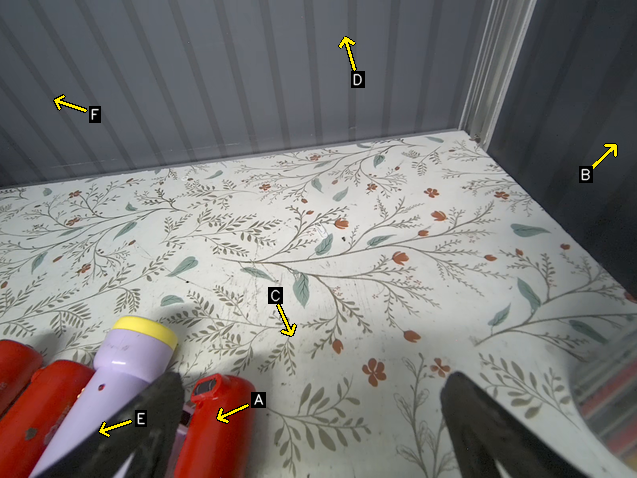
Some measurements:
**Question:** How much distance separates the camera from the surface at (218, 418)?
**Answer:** 0.155 meters

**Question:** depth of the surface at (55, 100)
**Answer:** 0.400 meters

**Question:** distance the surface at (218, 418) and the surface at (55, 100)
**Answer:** 0.512 meters

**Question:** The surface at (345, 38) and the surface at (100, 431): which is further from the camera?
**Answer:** The surface at (345, 38)

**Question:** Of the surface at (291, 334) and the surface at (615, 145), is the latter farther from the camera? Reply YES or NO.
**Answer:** YES

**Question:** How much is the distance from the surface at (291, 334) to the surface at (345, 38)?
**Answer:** 0.350 meters

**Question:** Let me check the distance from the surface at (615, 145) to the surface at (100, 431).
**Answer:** 0.418 meters

